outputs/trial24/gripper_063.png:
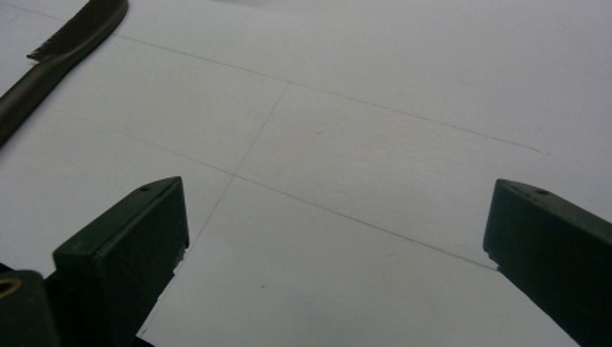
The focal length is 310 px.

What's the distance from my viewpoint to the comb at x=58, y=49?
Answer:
0.277 m
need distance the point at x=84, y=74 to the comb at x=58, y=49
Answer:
0.035 m
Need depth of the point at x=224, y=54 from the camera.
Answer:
0.276 m
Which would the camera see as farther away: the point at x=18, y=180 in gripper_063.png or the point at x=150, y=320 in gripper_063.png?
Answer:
The point at x=18, y=180 in gripper_063.png
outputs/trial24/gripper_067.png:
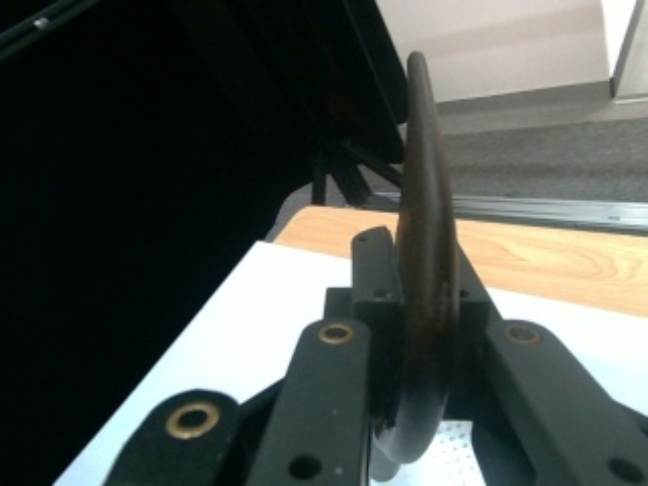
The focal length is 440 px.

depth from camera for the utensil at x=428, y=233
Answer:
0.072 m
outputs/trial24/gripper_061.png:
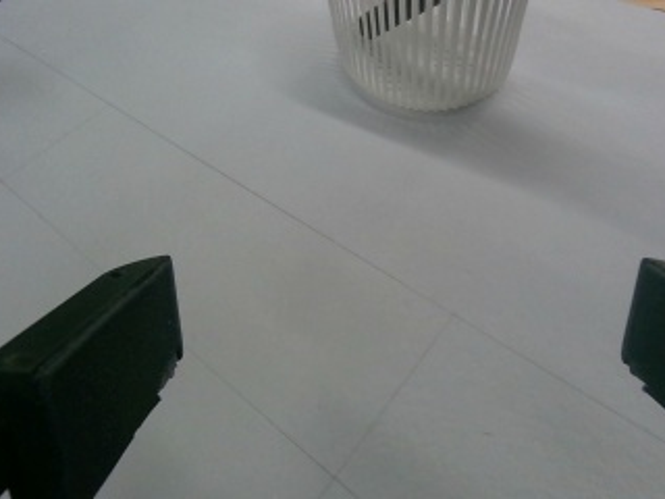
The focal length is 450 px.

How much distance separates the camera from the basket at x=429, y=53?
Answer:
0.257 m
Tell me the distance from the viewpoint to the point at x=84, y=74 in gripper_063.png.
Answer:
0.273 m
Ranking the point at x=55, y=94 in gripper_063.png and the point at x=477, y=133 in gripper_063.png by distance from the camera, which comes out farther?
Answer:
The point at x=55, y=94 in gripper_063.png
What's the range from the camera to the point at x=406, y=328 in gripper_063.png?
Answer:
0.167 m
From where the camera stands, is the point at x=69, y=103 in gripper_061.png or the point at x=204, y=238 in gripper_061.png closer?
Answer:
The point at x=204, y=238 in gripper_061.png
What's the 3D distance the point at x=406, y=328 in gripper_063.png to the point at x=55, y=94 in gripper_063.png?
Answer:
0.318 m
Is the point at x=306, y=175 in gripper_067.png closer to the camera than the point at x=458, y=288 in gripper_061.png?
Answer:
No
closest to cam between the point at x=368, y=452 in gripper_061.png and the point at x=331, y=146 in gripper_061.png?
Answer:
The point at x=368, y=452 in gripper_061.png
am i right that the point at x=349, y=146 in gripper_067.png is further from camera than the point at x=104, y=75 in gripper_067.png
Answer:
Yes
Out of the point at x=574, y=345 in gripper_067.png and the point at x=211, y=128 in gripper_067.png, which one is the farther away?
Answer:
The point at x=211, y=128 in gripper_067.png
